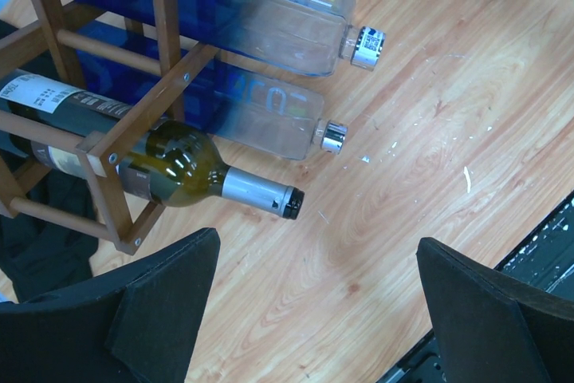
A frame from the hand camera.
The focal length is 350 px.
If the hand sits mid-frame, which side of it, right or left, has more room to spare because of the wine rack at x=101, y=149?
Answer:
Right
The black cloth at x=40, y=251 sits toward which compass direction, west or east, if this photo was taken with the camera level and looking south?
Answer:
East
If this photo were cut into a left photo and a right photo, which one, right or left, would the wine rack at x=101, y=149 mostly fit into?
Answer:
Left
